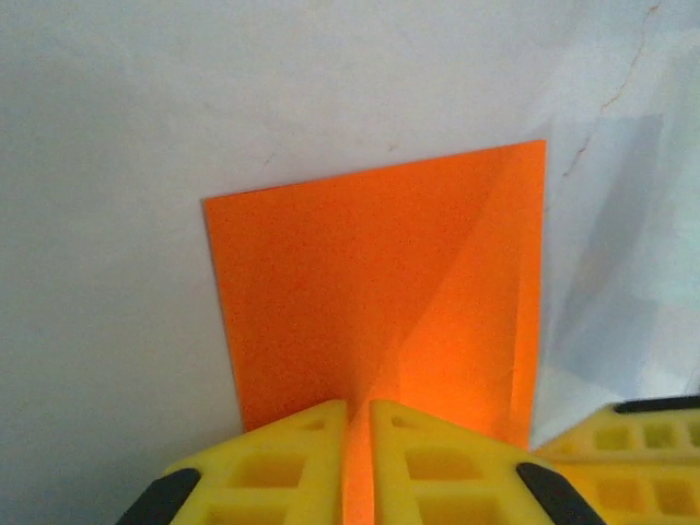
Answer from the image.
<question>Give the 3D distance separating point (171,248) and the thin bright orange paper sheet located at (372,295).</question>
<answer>The straight-line distance between point (171,248) and the thin bright orange paper sheet located at (372,295) is 4.2 cm.</answer>
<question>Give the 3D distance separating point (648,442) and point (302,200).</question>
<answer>The straight-line distance between point (648,442) and point (302,200) is 12.8 cm.</answer>
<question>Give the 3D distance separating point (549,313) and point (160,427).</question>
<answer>The straight-line distance between point (549,313) and point (160,427) is 12.5 cm.</answer>
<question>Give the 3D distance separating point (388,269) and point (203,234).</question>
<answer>The straight-line distance between point (388,269) and point (203,234) is 4.0 cm.</answer>
